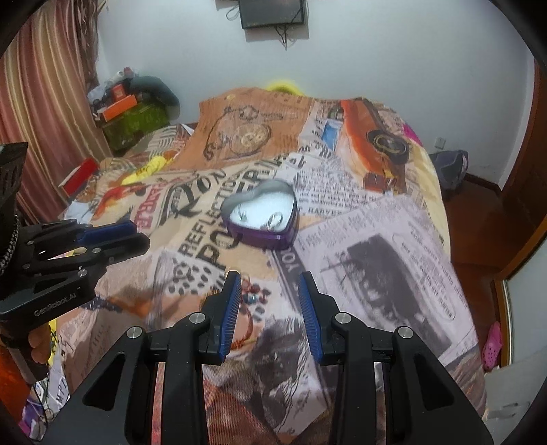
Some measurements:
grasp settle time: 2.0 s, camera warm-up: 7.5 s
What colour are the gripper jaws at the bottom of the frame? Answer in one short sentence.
The gripper jaws are black.
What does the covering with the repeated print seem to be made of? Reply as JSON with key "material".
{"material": "fabric"}
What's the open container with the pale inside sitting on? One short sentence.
It is sitting on the printed blanket.
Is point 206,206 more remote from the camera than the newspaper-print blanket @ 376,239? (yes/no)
yes
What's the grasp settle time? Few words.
2.0 s
